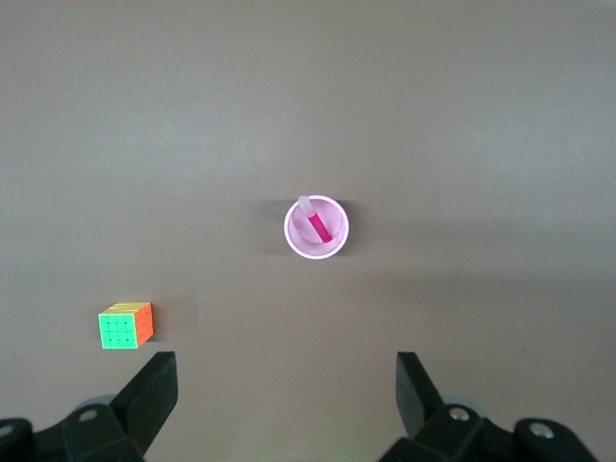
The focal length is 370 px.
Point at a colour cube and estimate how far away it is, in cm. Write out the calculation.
Location: (125, 322)
Endpoints: (125, 302), (125, 348)
Size in pixels = 348 − 302 = 46 px
Physical size ≈ 7.7 cm
Depth = focal length × physical size / size in pixels = 370 × 7.7 / 46 = 61.9 cm
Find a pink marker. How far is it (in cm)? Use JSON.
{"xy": [304, 204], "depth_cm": 51.1}
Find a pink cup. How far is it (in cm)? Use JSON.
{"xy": [313, 244], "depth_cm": 60.5}
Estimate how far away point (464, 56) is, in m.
0.571
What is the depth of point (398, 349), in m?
0.645
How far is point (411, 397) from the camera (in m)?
0.127
